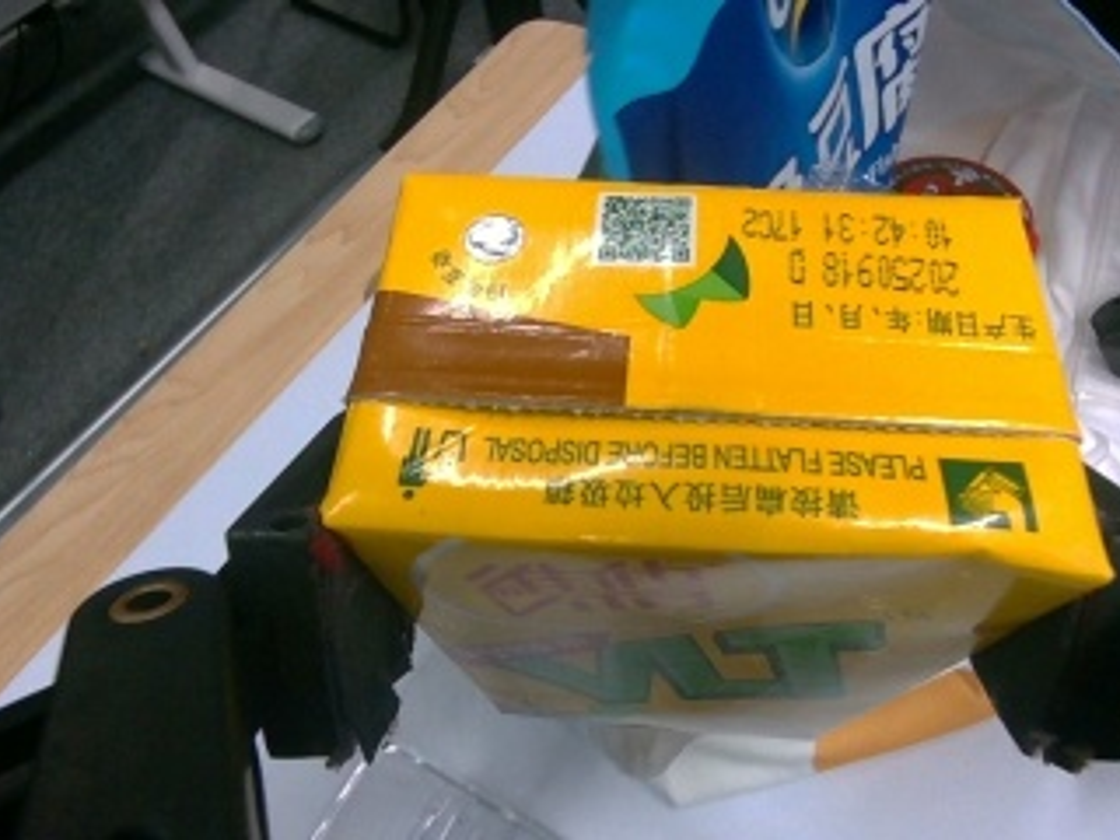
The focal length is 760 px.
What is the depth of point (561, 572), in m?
0.07
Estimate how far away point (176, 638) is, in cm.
6.3
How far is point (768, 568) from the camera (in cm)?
6.9
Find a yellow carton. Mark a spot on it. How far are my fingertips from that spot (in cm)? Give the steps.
Where the fingertips would meet: at (666, 434), depth ≈ 11.2 cm
Yellow carton: at (708, 495), depth ≈ 6.7 cm
Ahead = object depth - fingertip depth = 6.7 - 11.2 = -4.5 cm
Right of the fingertips ≈ 0.0 cm
Down from the fingertips ≈ 0.5 cm
Total distance = √(ahead² + right² + down²) = √((-4.5)² + 0.0² + 0.5²) = 4.5 cm
